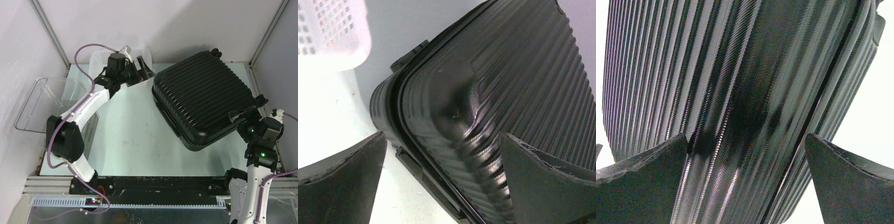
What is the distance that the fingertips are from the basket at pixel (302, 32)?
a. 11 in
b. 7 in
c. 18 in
a
